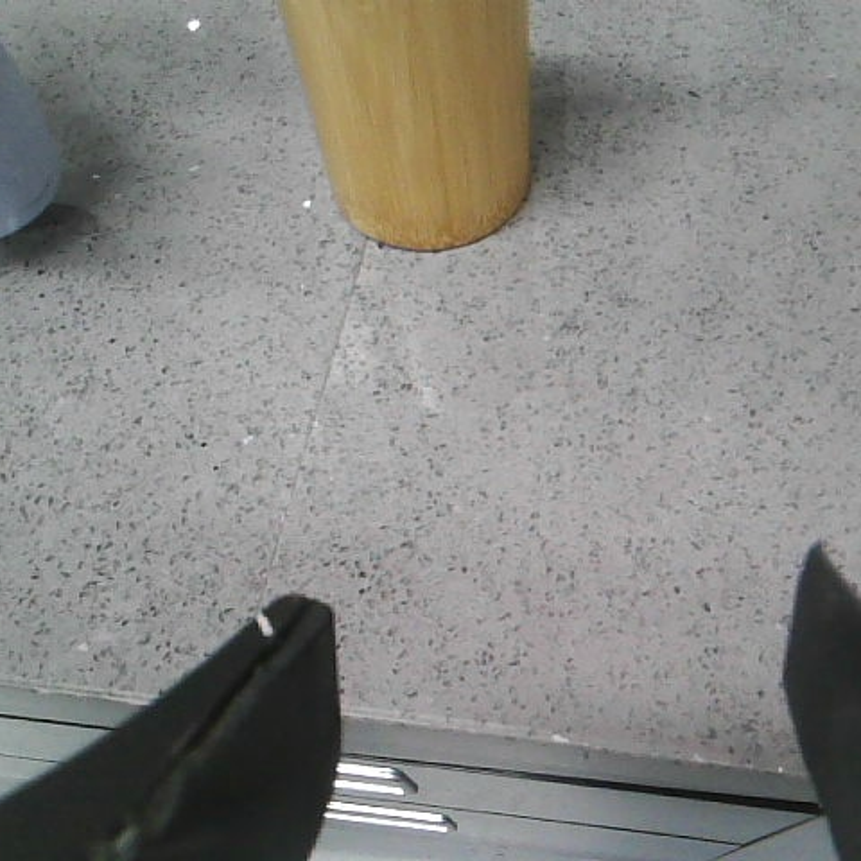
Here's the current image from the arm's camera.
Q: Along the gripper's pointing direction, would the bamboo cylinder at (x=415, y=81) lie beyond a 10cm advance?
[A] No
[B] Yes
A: [B] Yes
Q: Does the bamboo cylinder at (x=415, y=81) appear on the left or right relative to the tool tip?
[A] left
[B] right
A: [A] left
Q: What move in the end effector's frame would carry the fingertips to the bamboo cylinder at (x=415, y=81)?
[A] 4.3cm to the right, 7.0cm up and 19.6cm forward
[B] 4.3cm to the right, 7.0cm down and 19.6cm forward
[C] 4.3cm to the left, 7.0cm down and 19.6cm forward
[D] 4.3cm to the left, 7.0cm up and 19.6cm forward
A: [D] 4.3cm to the left, 7.0cm up and 19.6cm forward
